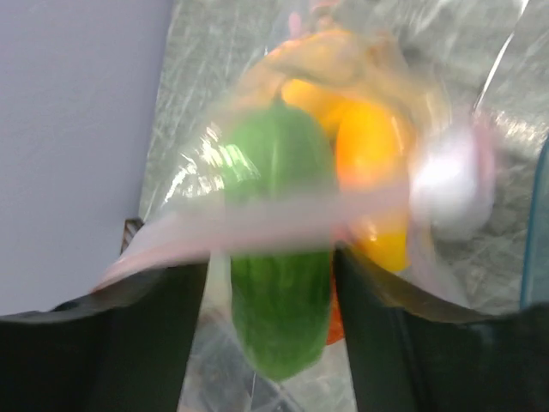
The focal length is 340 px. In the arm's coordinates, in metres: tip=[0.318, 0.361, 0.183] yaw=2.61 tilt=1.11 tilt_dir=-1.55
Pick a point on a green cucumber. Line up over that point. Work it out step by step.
Green cucumber: at (279, 284)
Where the gripper would land: (430, 226)
Gap right in the picture ≈ 0.016 m (measured in the arm's xy plane; from this camera angle, the point appears left of the landing spot)
Gap up in the picture ≈ -0.013 m
Picture right, in the arm's axes = (cos(yaw), sin(yaw)) = (cos(2.61), sin(2.61)) = (-0.862, 0.507)
Picture up, in the arm's axes = (-sin(yaw), cos(yaw)) = (-0.507, -0.862)
Move = gap right × picture right + gap up × picture up = 0.016 × (-0.862, 0.507) + (-0.013) × (-0.507, -0.862) = (-0.007, 0.019) m
Target = tip + move = (0.318, 0.361) + (-0.007, 0.019) = (0.311, 0.380) m
Distance to move = √((-0.007)² + 0.019²) = 0.02025 m
Lined up before the move (within 0.02 m)? 0.02025 ≥ 0.02, so no
